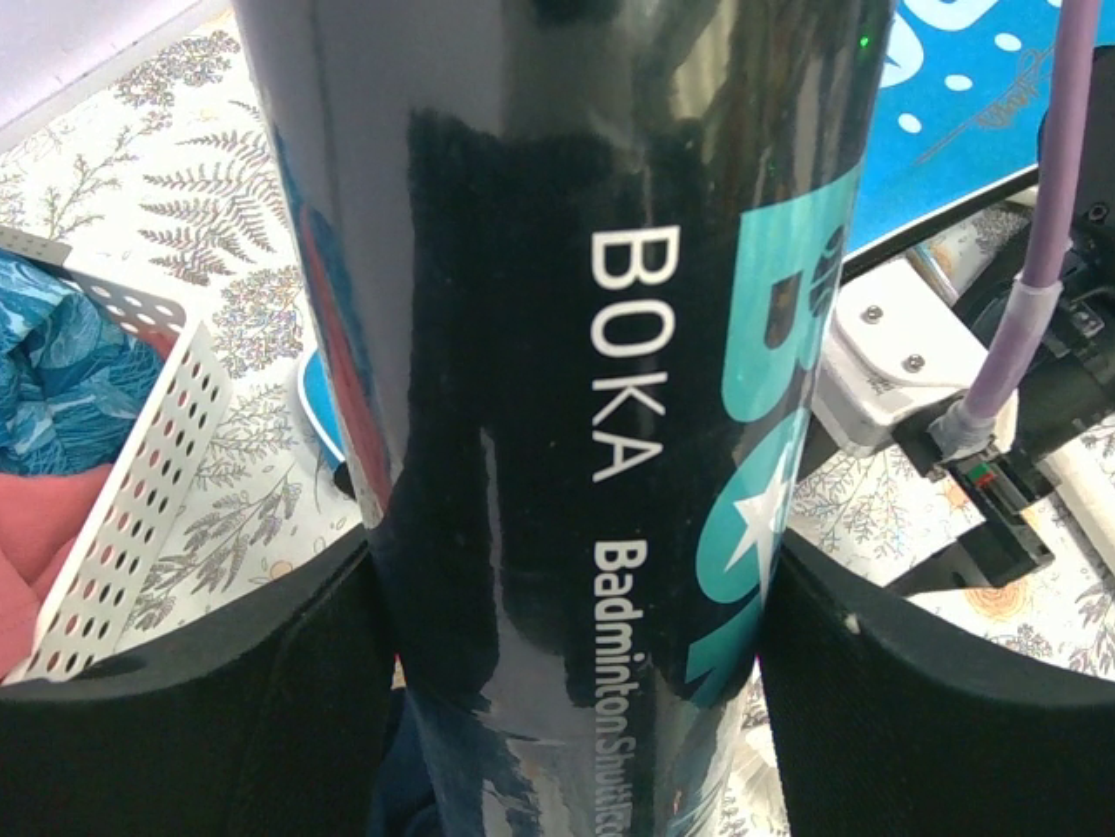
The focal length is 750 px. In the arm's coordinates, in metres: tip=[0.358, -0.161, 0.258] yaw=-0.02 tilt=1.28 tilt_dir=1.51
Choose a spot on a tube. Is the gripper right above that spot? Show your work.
Tube: pixel (570, 164)
Spot straight below the gripper: (581, 520)
Gap right in the image ≈ -0.012 m
Gap up in the image ≈ 0.003 m
Image right, in the arm's axes = (cos(yaw), sin(yaw)) = (cos(-0.02), sin(-0.02)) = (1.000, -0.020)
Image up, in the arm's axes = (-sin(yaw), cos(yaw)) = (0.020, 1.000)
Move = gap right × image right + gap up × image up = -0.012 × (1.000, -0.020) + 0.003 × (0.020, 1.000) = (-0.012, 0.003) m
New position = tip + move = (0.358, -0.161) + (-0.012, 0.003) = (0.346, -0.158) m
Distance to move = √((-0.012)² + 0.003²) = 0.012 m
Lined up (within 0.02 m)? 0.012 < 0.02, so yes
